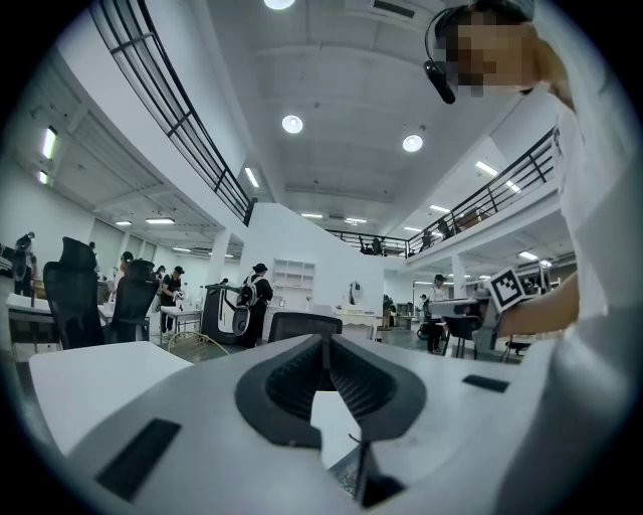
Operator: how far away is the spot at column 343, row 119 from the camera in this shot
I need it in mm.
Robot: 3639
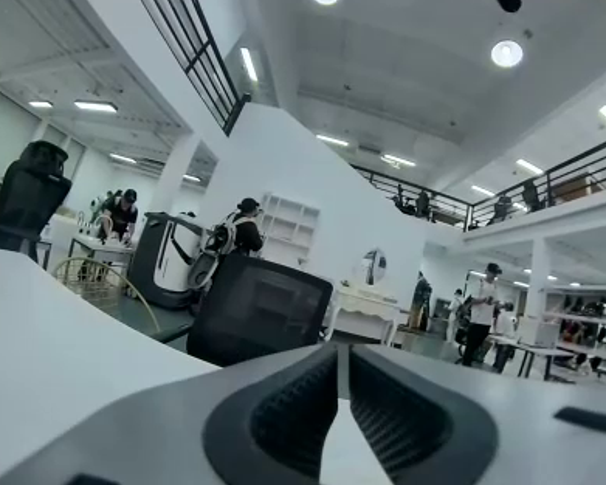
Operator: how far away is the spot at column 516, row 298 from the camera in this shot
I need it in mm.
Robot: 5568
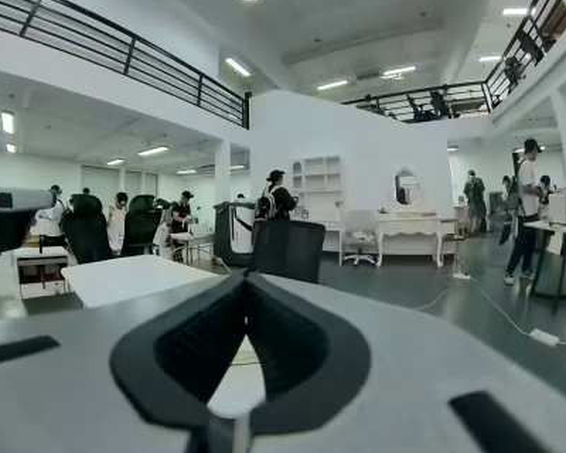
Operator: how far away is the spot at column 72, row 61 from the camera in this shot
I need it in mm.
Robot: 1243
